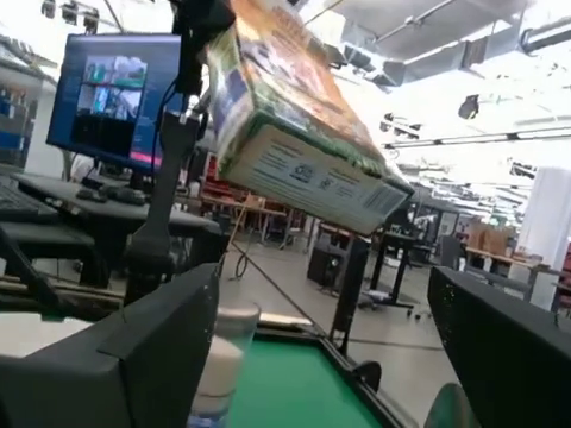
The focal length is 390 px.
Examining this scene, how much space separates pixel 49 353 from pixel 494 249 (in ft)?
18.139

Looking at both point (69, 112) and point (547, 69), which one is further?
point (547, 69)

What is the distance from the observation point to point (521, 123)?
16.201 feet

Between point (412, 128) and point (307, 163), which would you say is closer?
point (307, 163)

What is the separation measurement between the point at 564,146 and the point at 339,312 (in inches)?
150.98

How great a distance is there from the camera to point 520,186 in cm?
500.7

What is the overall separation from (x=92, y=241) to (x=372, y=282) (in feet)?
14.158

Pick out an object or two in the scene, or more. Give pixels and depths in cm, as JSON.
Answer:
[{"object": "cup", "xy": [223, 350], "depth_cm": 45.3}, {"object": "tilted box", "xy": [297, 131], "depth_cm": 26.9}]

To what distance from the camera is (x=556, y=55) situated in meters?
4.165

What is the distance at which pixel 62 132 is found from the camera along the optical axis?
1513mm

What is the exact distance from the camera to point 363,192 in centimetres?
30.4

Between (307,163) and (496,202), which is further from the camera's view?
(496,202)

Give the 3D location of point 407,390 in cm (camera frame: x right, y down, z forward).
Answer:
(87.7, 127.0, 274.6)

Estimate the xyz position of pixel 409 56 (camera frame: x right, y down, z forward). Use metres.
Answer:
(1.713, -2.172, 5.311)

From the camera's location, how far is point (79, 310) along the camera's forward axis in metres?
0.674

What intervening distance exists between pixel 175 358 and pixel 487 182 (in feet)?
19.171

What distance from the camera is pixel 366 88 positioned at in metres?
5.646

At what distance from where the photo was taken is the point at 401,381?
113.71 inches
